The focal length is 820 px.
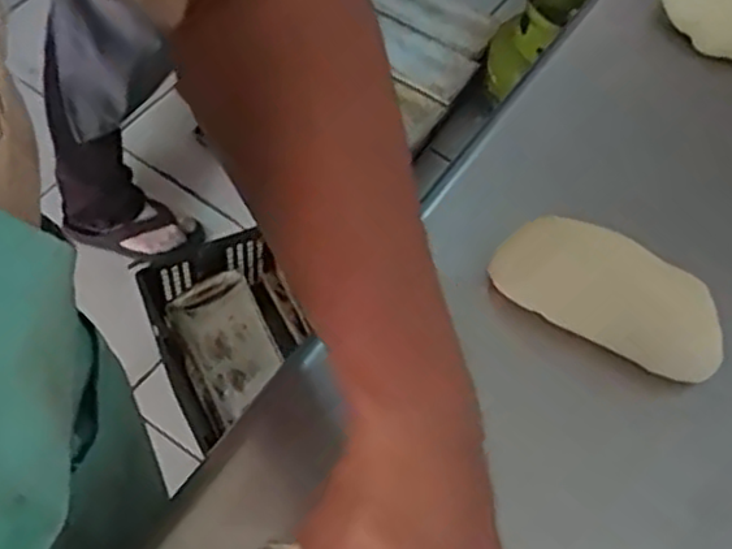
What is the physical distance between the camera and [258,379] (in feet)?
4.305

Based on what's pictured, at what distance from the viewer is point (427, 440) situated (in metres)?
0.268

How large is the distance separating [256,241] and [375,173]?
112.4 cm

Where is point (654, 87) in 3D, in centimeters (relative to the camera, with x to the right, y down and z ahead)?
(22.0, -14.1, 63.4)

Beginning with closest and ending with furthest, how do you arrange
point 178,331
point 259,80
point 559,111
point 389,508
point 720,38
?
1. point 389,508
2. point 259,80
3. point 720,38
4. point 559,111
5. point 178,331

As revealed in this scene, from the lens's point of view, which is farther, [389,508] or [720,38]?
[720,38]

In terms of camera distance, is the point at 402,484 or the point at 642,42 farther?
the point at 642,42

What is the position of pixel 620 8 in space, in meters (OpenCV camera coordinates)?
(0.199, -0.206, 0.653)

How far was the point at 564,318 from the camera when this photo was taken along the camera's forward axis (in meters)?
0.443

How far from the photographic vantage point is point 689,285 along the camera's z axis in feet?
1.397

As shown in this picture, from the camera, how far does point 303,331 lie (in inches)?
53.54

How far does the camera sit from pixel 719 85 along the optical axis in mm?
591

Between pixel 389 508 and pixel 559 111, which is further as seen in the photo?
pixel 559 111

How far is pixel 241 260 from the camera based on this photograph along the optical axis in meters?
1.409

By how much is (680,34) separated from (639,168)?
0.108 metres

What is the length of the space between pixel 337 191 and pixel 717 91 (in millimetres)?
410

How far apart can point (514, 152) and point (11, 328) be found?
614 millimetres

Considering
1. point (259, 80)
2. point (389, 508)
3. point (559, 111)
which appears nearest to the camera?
point (389, 508)

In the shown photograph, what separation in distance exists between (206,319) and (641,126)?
2.876 feet

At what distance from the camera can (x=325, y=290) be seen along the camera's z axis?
29.0cm

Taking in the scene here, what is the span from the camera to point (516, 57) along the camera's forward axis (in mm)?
1681

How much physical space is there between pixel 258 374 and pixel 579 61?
2.596 feet

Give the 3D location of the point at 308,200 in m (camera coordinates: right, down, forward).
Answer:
(-0.020, -0.026, 0.292)
